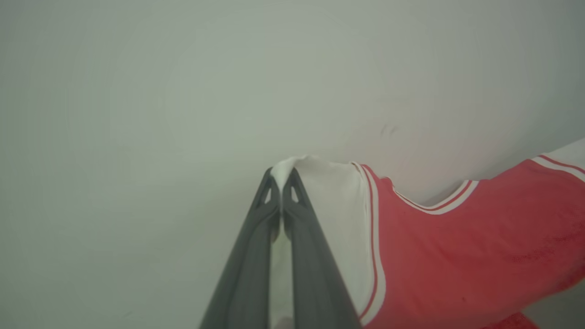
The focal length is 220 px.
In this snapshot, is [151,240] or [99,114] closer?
[99,114]

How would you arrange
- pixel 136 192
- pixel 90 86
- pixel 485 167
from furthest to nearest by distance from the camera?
1. pixel 485 167
2. pixel 136 192
3. pixel 90 86

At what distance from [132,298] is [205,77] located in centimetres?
29.5

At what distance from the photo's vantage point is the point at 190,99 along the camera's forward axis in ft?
0.635

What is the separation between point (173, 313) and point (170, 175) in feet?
0.708

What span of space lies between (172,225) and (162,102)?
131 millimetres

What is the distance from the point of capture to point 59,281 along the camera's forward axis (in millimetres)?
253

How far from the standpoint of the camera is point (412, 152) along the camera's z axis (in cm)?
26.8

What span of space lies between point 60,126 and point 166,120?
91 mm

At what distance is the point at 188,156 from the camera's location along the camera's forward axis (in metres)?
0.211

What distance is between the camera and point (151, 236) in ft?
0.792

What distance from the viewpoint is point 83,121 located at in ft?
0.613

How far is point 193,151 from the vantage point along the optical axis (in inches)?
8.25

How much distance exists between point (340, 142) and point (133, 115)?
0.643ft

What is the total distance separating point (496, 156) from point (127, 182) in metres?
0.417

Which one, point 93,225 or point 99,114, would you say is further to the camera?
point 93,225

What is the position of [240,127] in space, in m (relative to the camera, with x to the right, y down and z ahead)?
(-0.047, -0.027, 0.208)

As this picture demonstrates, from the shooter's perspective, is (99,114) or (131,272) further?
(131,272)

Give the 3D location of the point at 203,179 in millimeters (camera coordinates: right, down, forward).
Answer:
(-87, 23, 222)

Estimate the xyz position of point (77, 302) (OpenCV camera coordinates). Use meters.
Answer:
(-0.277, 0.191, 0.271)

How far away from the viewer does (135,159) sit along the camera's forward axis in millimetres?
206

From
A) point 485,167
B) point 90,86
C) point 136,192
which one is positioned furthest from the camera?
point 485,167

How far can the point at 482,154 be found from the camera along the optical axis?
0.890 ft
